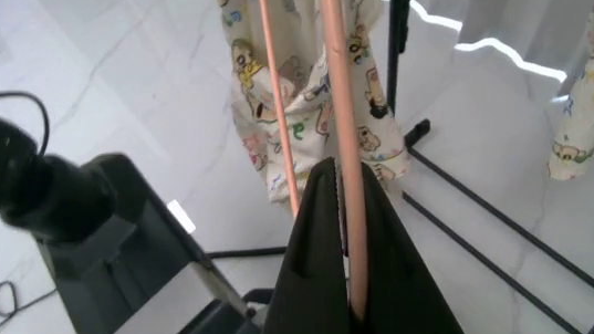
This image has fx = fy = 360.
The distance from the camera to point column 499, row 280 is 94 cm.
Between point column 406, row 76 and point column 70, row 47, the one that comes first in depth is point column 406, row 76.
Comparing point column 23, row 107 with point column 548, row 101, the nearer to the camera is point column 548, row 101.
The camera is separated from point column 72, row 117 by 156 cm.
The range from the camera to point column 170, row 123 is 145 cm.
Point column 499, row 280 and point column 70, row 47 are 212 cm apart.
